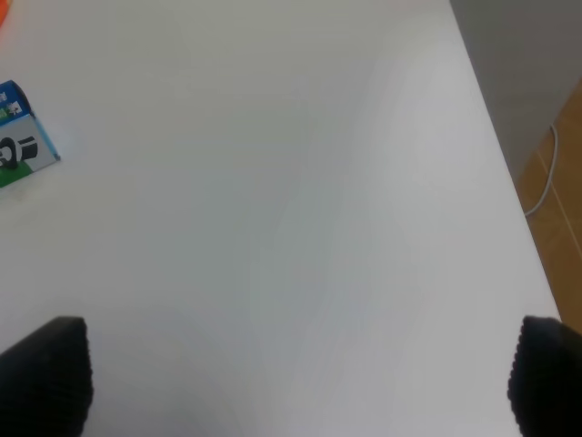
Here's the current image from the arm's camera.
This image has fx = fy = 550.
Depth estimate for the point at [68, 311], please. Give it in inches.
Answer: It's roughly 14.8 in from the lens.
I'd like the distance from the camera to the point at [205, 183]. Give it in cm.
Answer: That's 43.4 cm.
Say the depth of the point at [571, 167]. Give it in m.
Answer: Looks like 1.435 m.
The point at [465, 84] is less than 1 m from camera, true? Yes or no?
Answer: yes
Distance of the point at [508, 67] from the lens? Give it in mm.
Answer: Close to 921 mm.
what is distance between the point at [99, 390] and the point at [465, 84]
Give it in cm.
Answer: Roughly 38.7 cm.
